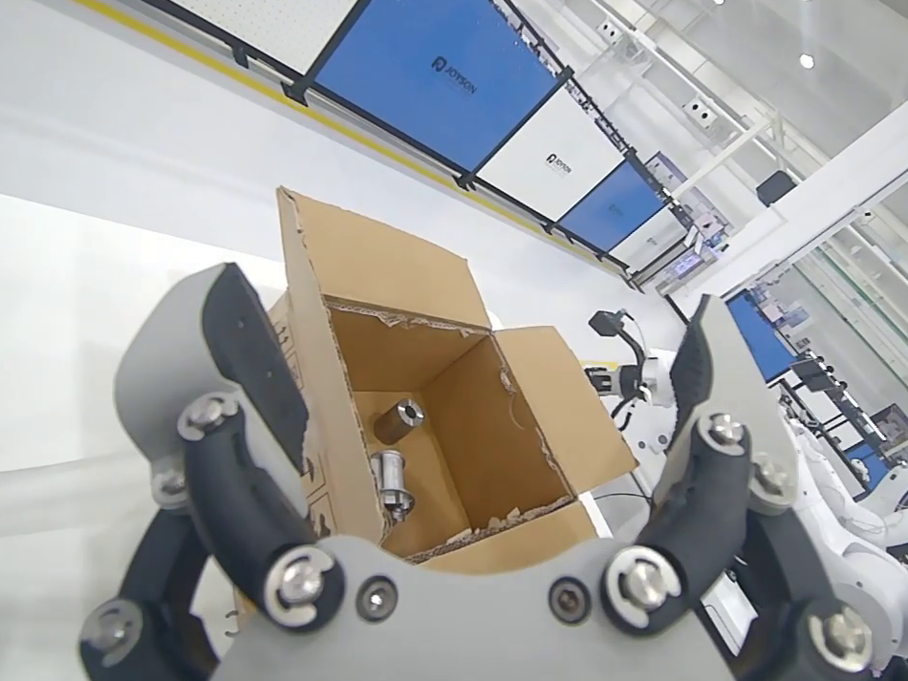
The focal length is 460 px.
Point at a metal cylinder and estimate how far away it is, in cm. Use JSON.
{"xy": [405, 415], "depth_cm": 55.1}
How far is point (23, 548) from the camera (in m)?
0.29
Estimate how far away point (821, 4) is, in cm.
490.0
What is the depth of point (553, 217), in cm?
428.7
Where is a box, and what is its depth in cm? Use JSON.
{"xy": [379, 318], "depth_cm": 48.0}
